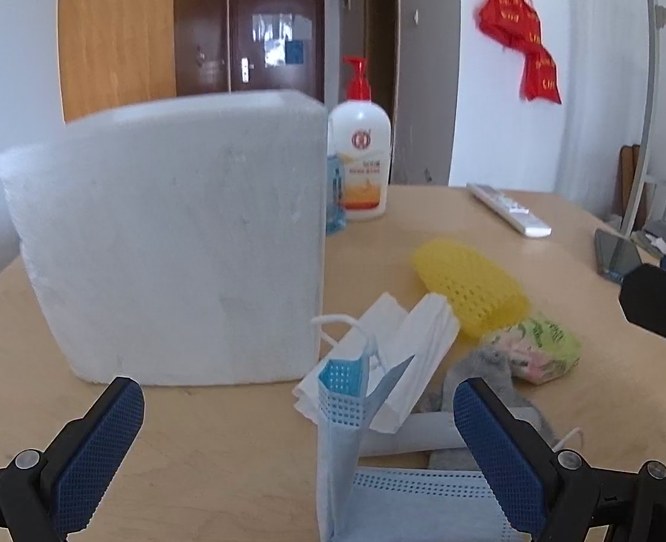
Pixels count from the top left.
The camera depth at the white foam box at x=176, y=245 is sixteen centimetres.
The difference in camera distance, the spot at pixel x=44, y=382 minus the blue face mask at x=408, y=515, is six centimetres.
The spot at pixel x=315, y=193 lies at roughly sixteen centimetres from the camera.
Between the spot at pixel x=312, y=497 and the green tissue pack at x=534, y=347, the greater distance from the camera belongs to the green tissue pack at x=534, y=347.
The Euclidean distance from the blue face mask at x=408, y=515 to the green tissue pack at x=534, y=347 measures sixteen centimetres.
Seen from the camera, the spot at pixel x=14, y=247 lies at a depth of ninety-nine centimetres.
Along the camera's viewing axis, the spot at pixel x=216, y=261 is seventeen centimetres out.
